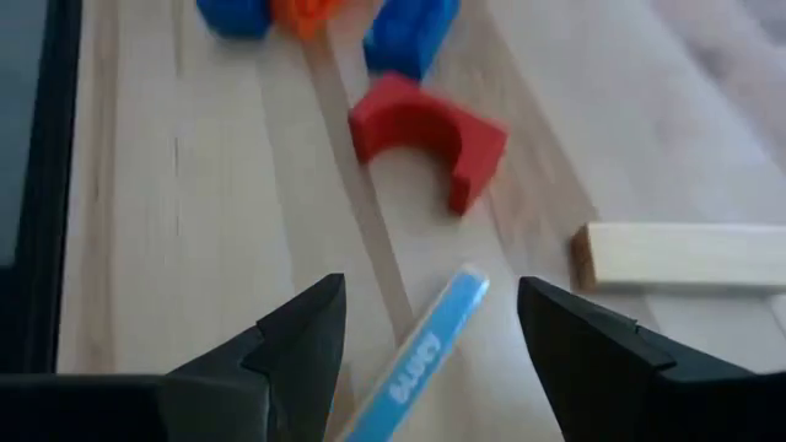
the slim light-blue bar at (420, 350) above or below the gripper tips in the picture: below
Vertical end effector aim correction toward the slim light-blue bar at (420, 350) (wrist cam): down
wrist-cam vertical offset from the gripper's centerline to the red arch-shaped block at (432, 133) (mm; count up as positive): 31
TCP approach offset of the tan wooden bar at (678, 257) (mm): 31
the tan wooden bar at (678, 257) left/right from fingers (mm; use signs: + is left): -89
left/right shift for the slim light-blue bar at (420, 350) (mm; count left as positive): 4
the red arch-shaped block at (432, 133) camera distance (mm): 171
